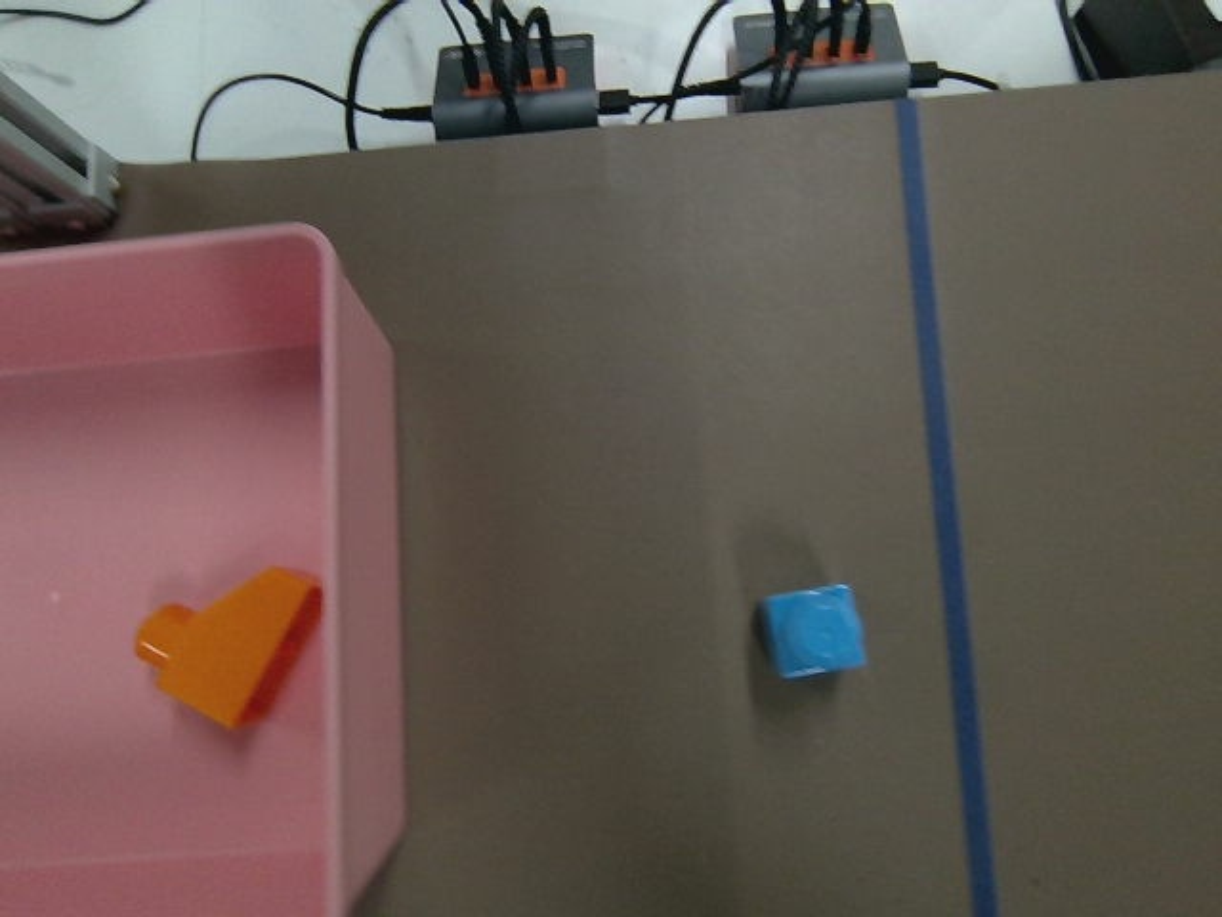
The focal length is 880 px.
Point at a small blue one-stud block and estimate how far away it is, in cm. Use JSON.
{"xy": [818, 635], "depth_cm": 31.6}
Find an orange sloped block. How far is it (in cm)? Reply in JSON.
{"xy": [231, 646], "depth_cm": 35.1}
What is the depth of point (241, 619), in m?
0.35
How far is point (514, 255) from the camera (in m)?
0.41
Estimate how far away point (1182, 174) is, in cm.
39.6
